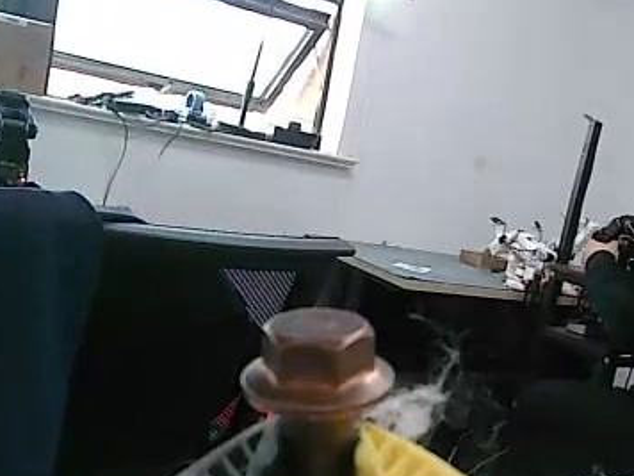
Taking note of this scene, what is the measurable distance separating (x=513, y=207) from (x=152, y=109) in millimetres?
1255

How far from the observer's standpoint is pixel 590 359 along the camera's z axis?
196.3 cm

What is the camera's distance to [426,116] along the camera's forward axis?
2.521 metres

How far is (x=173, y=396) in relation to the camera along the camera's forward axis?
75.3 centimetres

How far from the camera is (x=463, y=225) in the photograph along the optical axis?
2.668 meters

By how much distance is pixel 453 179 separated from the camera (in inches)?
102.62

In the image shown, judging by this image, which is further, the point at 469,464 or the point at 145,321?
the point at 469,464

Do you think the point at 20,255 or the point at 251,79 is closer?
the point at 20,255

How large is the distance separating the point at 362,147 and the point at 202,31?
579 mm

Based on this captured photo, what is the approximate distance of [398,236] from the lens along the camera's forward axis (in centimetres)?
257.7

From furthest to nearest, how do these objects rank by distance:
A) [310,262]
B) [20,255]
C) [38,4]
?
[38,4] → [310,262] → [20,255]

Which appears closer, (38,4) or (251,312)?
(251,312)

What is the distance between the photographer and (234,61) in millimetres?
2275

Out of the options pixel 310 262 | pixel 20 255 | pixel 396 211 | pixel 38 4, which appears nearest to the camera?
pixel 20 255

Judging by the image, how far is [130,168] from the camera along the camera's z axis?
2.227 meters

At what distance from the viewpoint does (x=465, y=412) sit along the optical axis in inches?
109.46

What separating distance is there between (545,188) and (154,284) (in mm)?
2321

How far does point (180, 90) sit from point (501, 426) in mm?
1459

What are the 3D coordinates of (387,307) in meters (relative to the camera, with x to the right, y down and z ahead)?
(0.219, 0.217, 2.489)

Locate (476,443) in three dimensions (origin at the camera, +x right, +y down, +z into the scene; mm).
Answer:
(546, 702, 2702)

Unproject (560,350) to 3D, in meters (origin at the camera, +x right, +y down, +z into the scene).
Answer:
(0.656, 0.302, 2.127)

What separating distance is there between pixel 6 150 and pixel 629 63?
7.379ft

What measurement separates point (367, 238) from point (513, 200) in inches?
22.00
